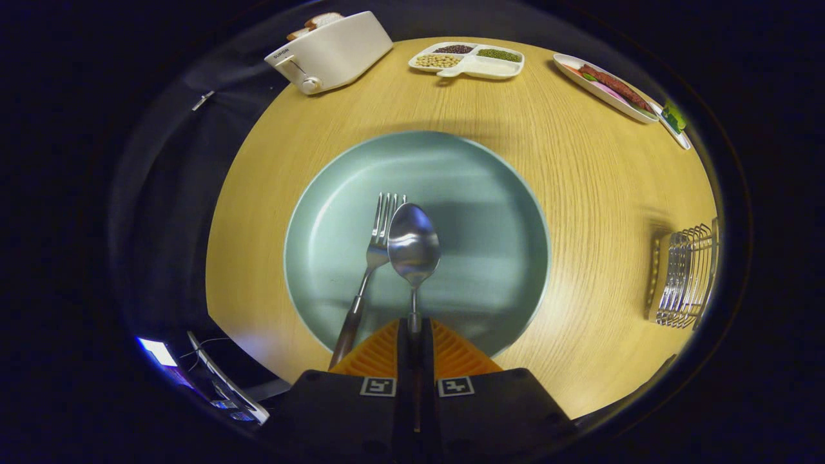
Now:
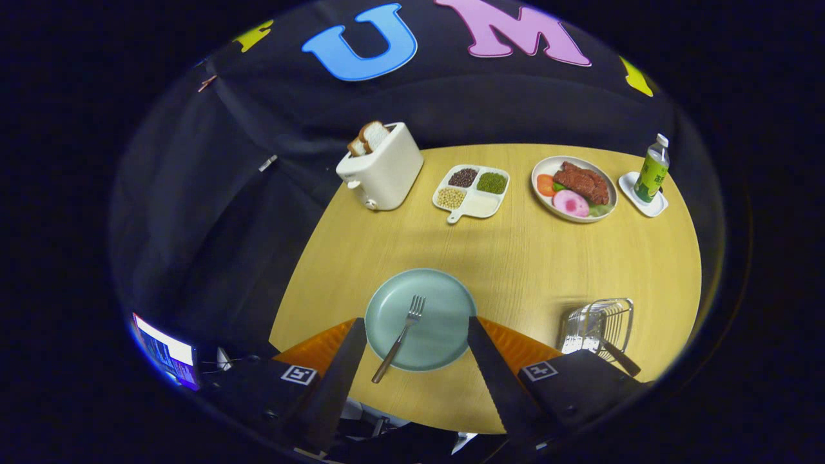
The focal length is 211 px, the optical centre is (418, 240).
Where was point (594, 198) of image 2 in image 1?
[636, 100]
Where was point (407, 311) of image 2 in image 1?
[370, 229]
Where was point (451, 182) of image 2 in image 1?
[436, 51]
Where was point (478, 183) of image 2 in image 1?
[478, 53]
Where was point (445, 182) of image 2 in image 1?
[427, 52]
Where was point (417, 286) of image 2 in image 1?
[391, 175]
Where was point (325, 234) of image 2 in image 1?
[252, 144]
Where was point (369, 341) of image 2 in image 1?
[303, 307]
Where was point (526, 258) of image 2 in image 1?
[585, 138]
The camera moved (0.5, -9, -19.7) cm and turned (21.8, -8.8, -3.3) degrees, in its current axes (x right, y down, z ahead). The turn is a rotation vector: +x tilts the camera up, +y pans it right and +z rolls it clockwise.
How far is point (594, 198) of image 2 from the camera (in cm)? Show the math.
In image 1: (636, 100)
Lens distortion: too large to triangulate
Depth by eye ≈ 30.3 cm
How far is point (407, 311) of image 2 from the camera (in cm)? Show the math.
In image 1: (370, 229)
Lens distortion: too large to triangulate
Depth by eye ≈ 35.7 cm
